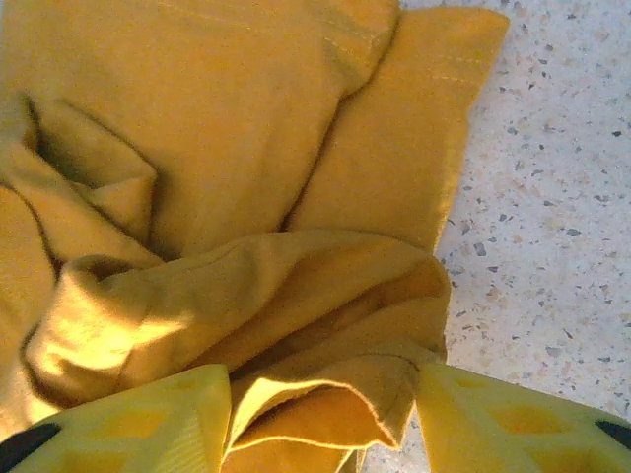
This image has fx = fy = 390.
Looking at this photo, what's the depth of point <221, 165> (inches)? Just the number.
5.5

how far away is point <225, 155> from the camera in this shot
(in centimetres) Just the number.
13.9

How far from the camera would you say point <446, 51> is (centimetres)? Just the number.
12.4

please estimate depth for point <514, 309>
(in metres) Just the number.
0.128

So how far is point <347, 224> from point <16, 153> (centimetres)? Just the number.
11.9

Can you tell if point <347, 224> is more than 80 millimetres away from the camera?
Yes.

